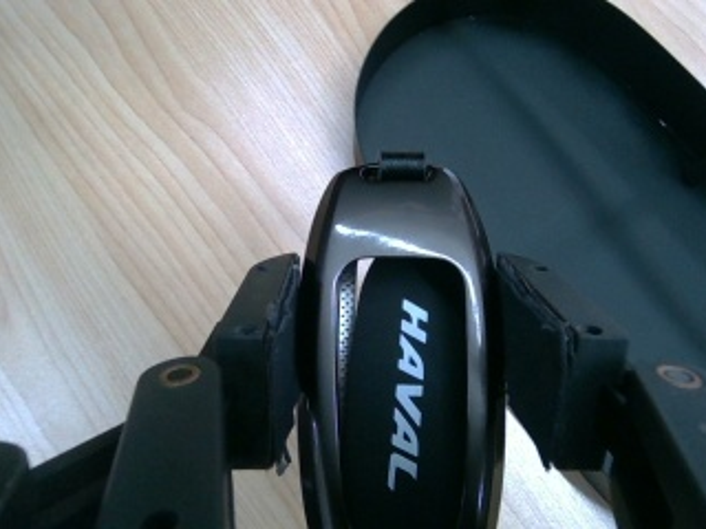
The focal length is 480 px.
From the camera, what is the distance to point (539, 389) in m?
0.076

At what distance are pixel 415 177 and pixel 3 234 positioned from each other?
21.8cm

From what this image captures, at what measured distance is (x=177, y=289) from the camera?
0.223 metres

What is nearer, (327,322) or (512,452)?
(327,322)

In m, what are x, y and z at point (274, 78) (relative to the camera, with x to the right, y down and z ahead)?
(-0.041, -0.097, 0.249)

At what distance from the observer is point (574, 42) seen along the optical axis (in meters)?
0.254

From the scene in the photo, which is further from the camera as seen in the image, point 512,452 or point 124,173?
point 124,173

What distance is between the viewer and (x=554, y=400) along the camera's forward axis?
0.235ft

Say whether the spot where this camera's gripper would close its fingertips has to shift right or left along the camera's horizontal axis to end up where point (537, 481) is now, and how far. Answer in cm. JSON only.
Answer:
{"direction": "right", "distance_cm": 7.1}

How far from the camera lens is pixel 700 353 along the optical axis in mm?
221

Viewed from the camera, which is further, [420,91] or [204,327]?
[420,91]

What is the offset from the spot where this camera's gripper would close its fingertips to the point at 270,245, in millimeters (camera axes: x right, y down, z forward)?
(-49, -15, 117)

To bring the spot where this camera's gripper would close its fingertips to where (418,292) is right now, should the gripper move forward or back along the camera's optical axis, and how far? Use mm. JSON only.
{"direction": "back", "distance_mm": 24}

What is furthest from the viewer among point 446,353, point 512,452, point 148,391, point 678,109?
point 678,109

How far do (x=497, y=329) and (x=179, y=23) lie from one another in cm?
24.8

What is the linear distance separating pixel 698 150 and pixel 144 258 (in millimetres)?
278

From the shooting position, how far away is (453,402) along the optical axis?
84 mm

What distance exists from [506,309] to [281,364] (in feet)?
0.138

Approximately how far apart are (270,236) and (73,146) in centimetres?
10.9

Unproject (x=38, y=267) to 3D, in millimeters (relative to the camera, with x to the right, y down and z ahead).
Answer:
(-147, 2, 224)

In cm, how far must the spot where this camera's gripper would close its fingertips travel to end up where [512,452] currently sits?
14.0

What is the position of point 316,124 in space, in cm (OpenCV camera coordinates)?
(-1.8, -7.1, 24.4)

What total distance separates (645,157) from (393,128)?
13.0 centimetres

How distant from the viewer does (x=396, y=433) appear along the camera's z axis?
0.084 metres

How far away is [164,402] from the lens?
62 mm

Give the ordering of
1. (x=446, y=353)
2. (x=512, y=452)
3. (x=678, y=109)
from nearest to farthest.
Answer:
(x=446, y=353), (x=512, y=452), (x=678, y=109)

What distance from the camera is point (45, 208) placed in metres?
0.230
